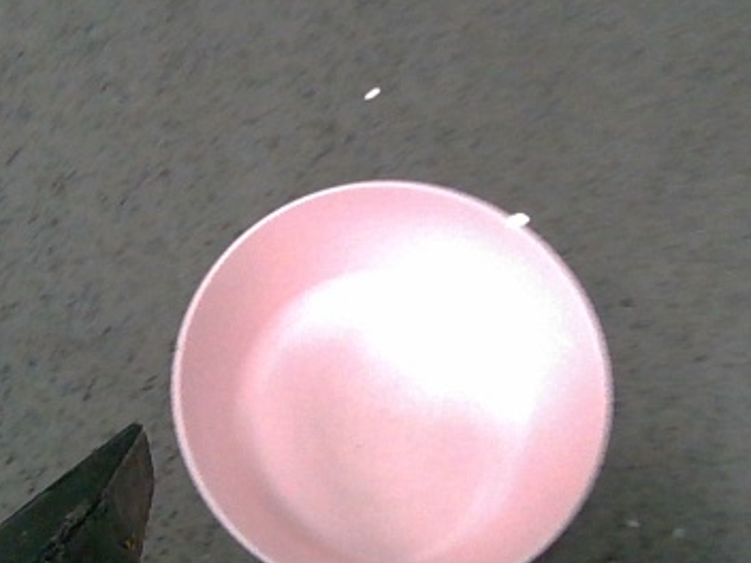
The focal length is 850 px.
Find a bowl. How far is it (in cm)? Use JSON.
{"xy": [389, 387], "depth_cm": 27.3}
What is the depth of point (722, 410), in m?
0.28
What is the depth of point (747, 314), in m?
0.30
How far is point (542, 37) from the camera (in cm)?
34.1
